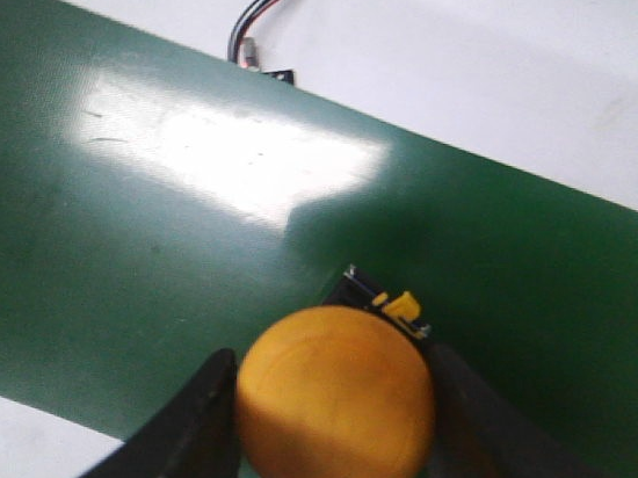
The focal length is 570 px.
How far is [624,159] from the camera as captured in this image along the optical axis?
281 mm

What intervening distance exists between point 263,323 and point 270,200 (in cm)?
4.7

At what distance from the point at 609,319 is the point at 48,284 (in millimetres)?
211

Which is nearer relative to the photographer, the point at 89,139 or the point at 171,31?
the point at 89,139

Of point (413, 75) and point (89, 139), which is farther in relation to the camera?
point (413, 75)

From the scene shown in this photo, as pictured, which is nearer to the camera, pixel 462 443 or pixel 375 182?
pixel 462 443

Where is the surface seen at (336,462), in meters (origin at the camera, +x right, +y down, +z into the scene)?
(0.003, 0.037, 0.096)

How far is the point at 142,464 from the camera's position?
0.243 feet

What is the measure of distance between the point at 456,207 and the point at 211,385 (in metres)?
0.141

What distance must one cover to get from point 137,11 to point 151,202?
4.69 inches

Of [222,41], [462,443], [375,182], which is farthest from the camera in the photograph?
[222,41]

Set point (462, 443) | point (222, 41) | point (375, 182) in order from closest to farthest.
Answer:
point (462, 443), point (375, 182), point (222, 41)

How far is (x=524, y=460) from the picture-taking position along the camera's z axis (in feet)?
0.242

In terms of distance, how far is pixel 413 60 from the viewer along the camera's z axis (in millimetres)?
283

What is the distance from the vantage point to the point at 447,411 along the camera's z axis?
9.5 cm

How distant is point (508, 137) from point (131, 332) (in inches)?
7.74

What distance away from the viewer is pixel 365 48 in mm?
284

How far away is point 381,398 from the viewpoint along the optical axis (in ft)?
0.319

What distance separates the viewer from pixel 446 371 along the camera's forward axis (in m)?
0.100

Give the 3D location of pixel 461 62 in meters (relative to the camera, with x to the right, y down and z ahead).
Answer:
(0.070, -0.088, 0.283)

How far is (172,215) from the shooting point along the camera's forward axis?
216mm

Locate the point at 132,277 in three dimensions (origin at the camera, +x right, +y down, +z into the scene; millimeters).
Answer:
(-70, 15, 217)
